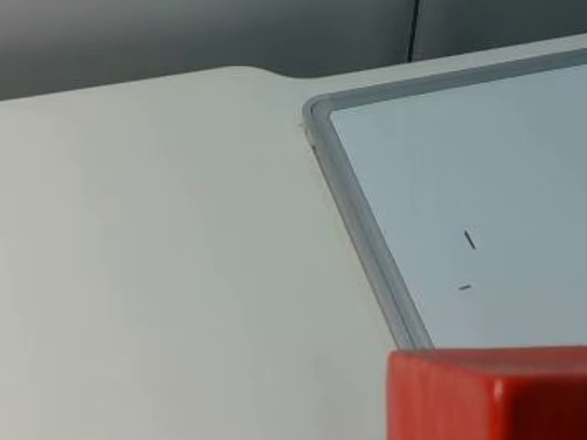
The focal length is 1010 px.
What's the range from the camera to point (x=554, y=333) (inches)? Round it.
23 in from the camera.
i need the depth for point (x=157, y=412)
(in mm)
Point (x=157, y=412) sits about 550 mm away.
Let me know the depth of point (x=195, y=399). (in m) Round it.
The depth is 0.56 m.
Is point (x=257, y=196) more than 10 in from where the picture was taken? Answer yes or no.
yes
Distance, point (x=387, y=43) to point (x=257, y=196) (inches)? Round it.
roughly 9 in
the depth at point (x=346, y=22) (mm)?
Depth: 812 mm.
